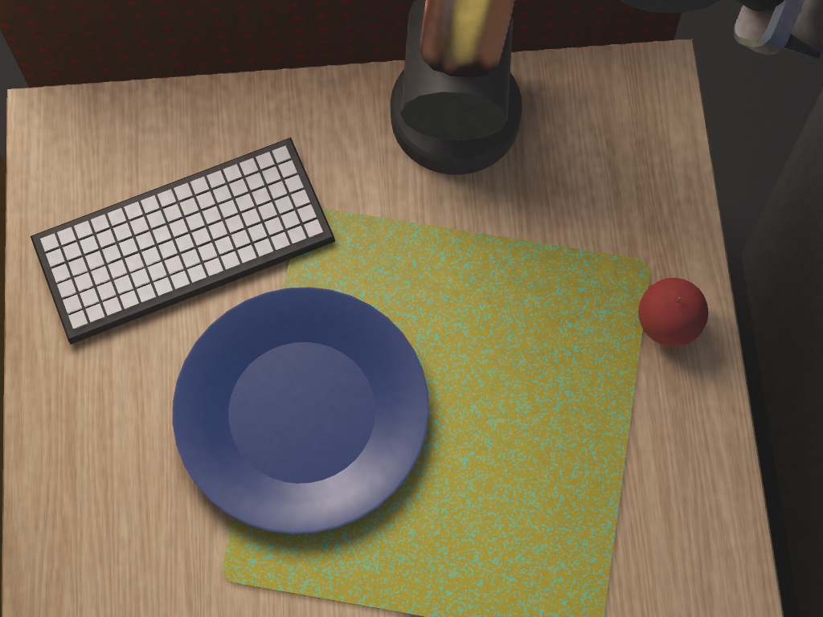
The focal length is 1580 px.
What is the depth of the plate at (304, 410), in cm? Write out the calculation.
Actual size ≈ 26.2 cm
Edge pixels: (173, 410), (428, 410)
Size in pixels = 428 − 173 = 255 px
Distance = focal length × actual size / size in pixels = 1580 × 26.2 / 255 = 162.3 cm
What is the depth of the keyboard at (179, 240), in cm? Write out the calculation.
Actual size ≈ 30.0 cm
Edge pixels: (49, 290), (313, 189)
Size in pixels = √((313 − 49)² + (290 − 189)²) = 283 px
Distance = focal length × actual size / size in pixels = 1580 × 30.0 / 283 = 167.5 cm
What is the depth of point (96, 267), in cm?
168.8
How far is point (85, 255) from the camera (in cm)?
169.4
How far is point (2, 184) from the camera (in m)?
1.955
